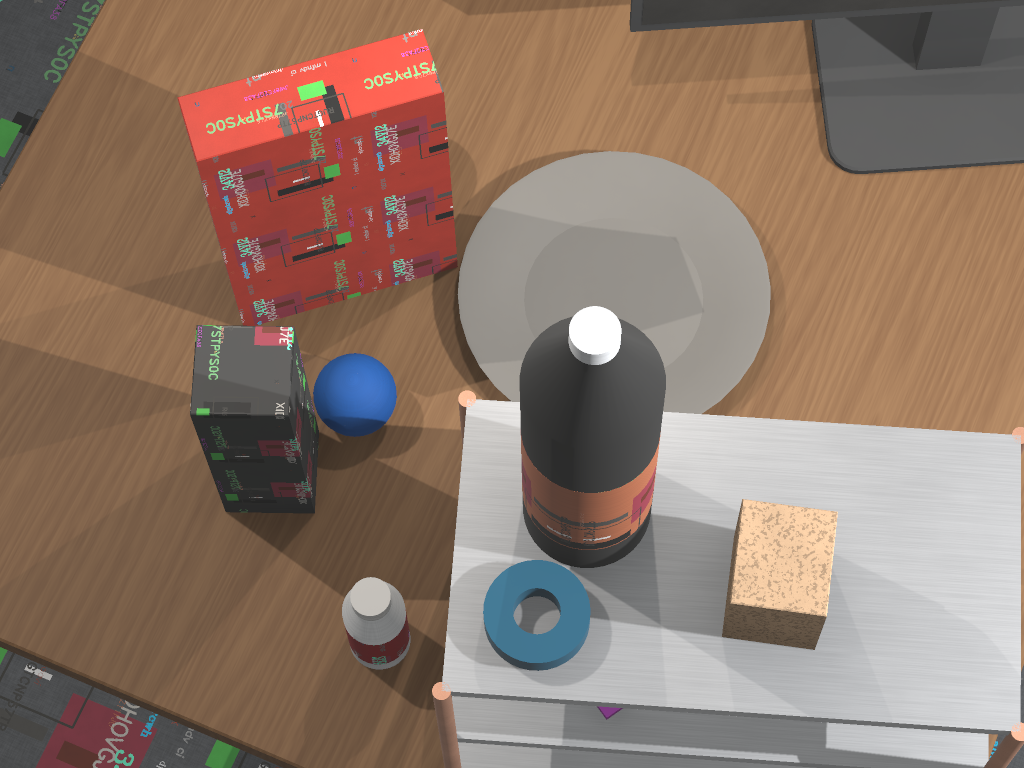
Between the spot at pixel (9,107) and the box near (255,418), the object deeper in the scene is the spot at pixel (9,107).
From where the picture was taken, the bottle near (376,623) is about 1.88 m away.
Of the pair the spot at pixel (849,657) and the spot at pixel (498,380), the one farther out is the spot at pixel (498,380).
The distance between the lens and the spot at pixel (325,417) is 2.00 m.
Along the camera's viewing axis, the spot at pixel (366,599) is 1.87 m out.
